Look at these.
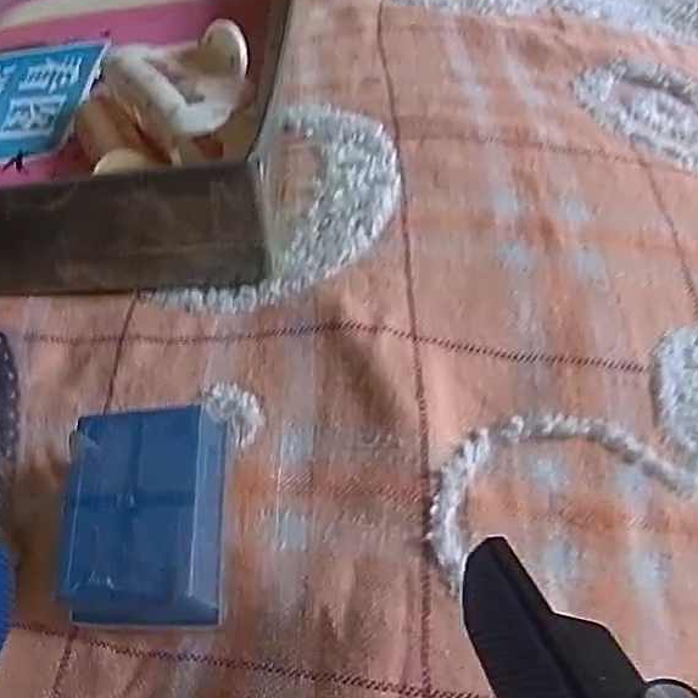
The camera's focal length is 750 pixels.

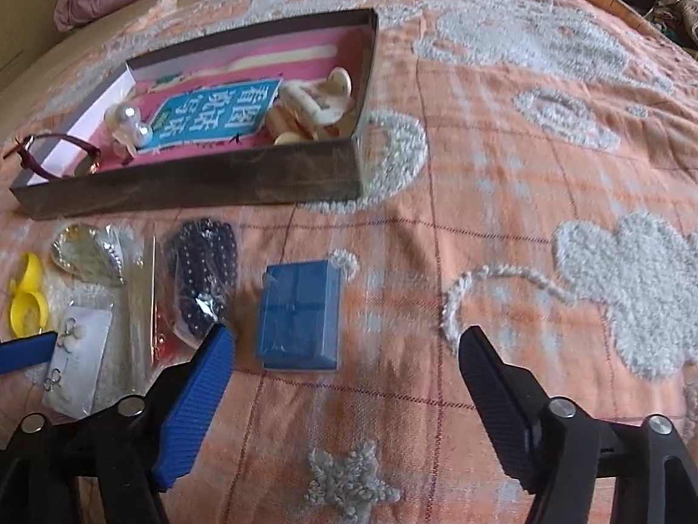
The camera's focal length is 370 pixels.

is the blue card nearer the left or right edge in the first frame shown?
left
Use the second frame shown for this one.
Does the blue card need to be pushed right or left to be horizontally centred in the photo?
right
